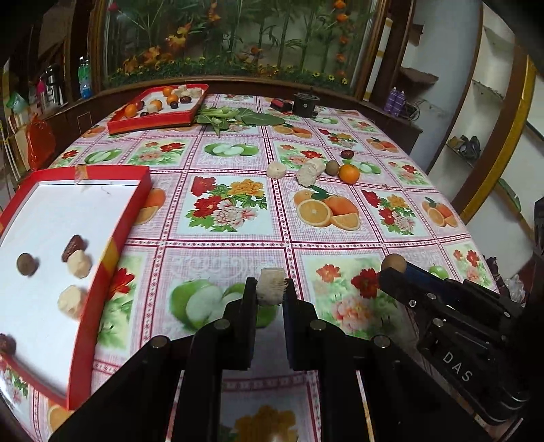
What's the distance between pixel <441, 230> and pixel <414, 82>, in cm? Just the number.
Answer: 158.9
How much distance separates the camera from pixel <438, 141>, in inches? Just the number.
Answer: 45.2
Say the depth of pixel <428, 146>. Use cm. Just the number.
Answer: 123.9
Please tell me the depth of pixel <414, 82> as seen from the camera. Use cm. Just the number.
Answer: 100.9
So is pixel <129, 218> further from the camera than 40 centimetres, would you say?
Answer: nope
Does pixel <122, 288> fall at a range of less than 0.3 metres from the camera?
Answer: yep
